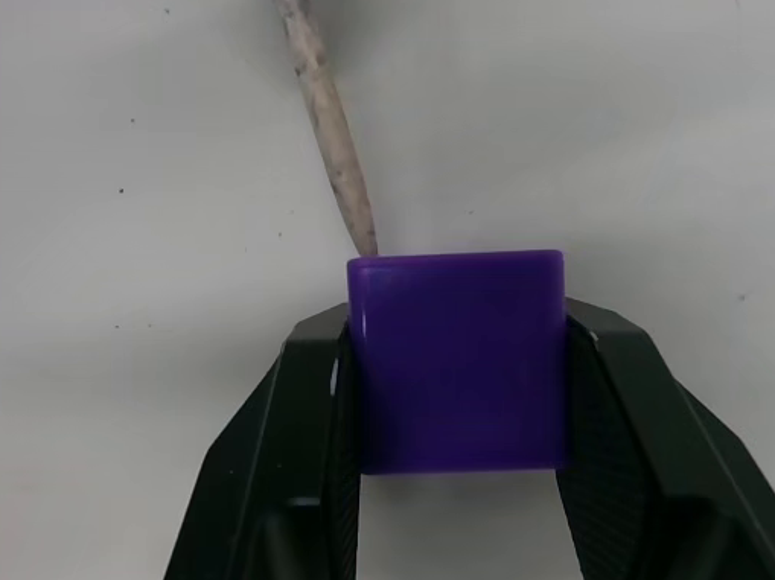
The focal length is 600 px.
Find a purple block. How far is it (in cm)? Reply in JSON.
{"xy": [457, 335], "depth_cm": 7.9}
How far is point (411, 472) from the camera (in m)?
0.08
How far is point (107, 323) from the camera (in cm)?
10.6
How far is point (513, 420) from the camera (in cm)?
7.9
